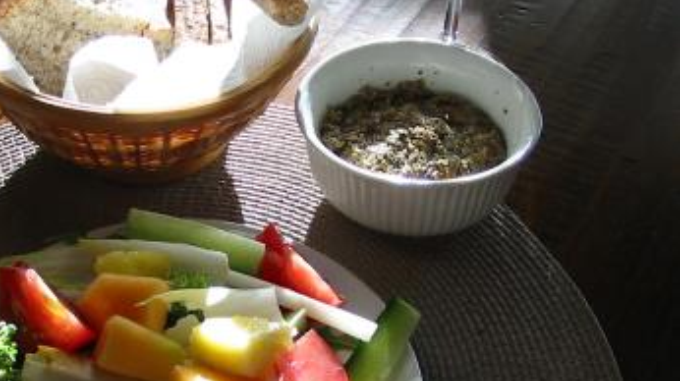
To fit around the white ceramic bowl, the fingers should spread 12 centimetres.
distance from the white ceramic bowl located at x=403, y=191 to the wicker bread basket located at x=138, y=128 is roughly 13 centimetres
The wicker bread basket sits 83 centimetres from the camera.
